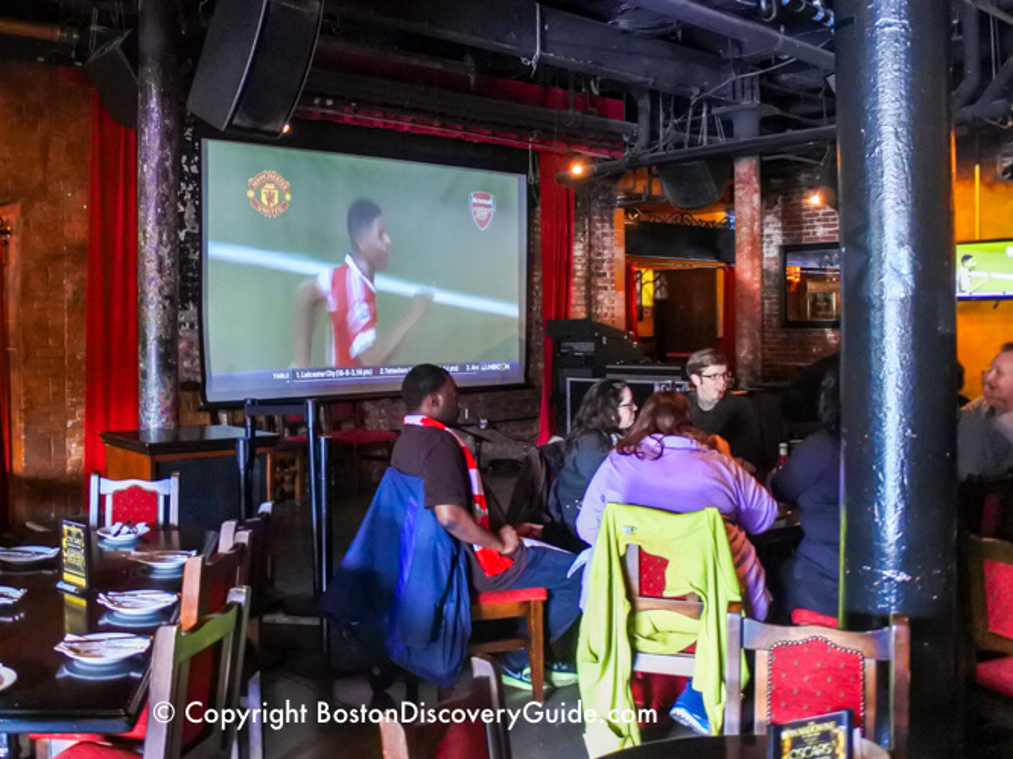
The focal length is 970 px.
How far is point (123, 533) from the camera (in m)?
3.389
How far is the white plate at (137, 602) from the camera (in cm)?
251.4
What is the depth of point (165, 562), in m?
2.963
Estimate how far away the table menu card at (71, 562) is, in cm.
269.3
